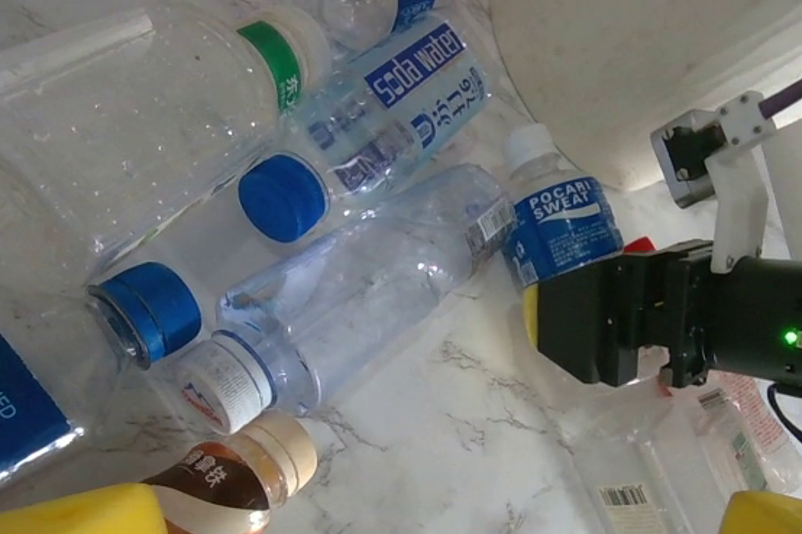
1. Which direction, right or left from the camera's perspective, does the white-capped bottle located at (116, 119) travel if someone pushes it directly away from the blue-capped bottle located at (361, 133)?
Left.
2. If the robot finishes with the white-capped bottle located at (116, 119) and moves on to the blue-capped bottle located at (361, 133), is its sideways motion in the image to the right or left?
Right.
